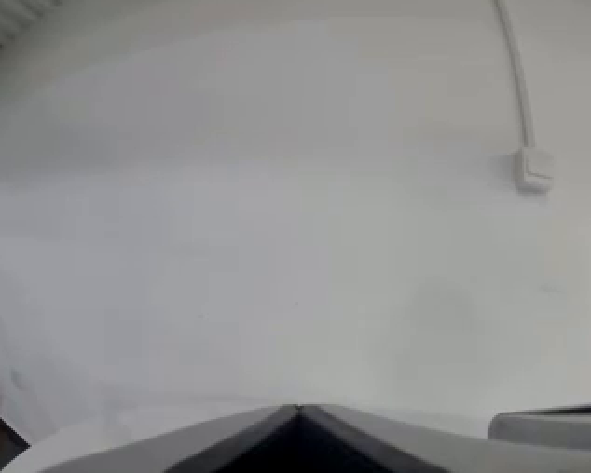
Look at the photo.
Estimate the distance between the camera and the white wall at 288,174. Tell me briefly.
Maybe 68.6 centimeters.
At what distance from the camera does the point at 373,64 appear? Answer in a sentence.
The depth is 69.4 centimeters.
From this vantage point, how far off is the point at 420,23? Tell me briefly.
About 68.9 centimeters from the camera.
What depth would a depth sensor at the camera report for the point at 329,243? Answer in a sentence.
I'd estimate 63.6 centimeters.
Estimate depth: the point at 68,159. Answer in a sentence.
It's 87.5 centimeters away.
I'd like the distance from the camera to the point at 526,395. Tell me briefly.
Somewhere near 47.4 centimeters.
